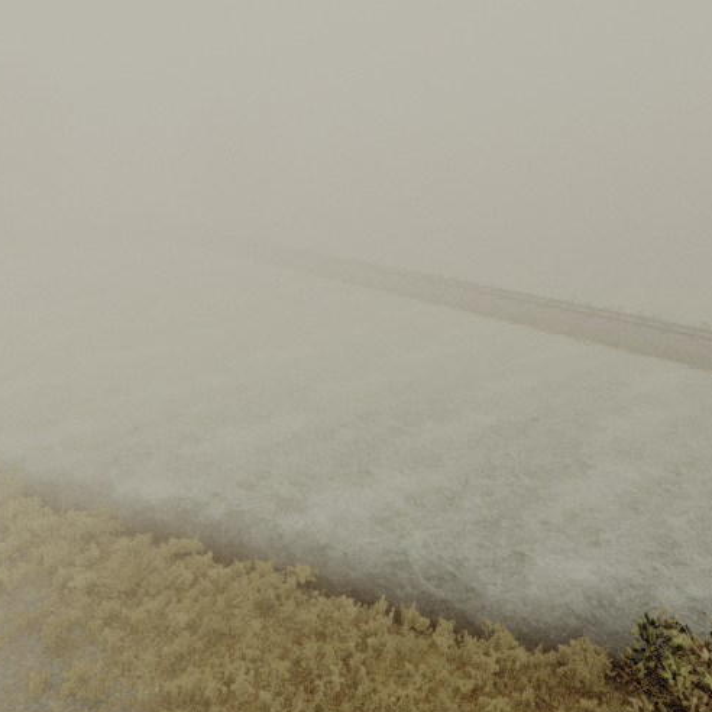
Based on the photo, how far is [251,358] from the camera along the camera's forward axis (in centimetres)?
2355

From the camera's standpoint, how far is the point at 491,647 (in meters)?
8.51

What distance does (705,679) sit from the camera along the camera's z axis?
18.3 feet

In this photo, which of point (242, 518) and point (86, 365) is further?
point (86, 365)

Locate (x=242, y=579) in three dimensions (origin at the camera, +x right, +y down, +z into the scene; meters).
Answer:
(-2.32, 4.65, 10.19)

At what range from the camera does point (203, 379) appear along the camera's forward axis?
21.1 meters

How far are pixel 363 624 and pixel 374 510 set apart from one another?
3947mm

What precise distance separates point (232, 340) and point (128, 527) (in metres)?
14.5

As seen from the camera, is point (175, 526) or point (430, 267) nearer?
point (175, 526)

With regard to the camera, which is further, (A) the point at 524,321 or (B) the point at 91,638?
(A) the point at 524,321

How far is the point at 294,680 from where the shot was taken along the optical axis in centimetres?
873

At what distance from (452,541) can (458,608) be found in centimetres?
204

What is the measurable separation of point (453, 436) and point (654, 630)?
9.64m

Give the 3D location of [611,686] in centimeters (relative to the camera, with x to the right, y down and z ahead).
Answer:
(470, 604, 839)

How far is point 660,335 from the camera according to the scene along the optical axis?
2449cm

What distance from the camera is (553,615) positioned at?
9833 mm

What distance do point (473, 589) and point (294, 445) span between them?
7769mm

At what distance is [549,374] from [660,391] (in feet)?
16.1

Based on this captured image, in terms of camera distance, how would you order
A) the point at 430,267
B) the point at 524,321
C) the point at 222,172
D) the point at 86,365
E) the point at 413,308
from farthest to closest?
1. the point at 222,172
2. the point at 430,267
3. the point at 413,308
4. the point at 524,321
5. the point at 86,365

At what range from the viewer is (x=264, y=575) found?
1082 centimetres

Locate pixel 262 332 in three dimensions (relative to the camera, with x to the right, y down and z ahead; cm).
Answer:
(-529, -145, 2739)

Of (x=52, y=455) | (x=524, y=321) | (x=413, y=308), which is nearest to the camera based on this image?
(x=52, y=455)
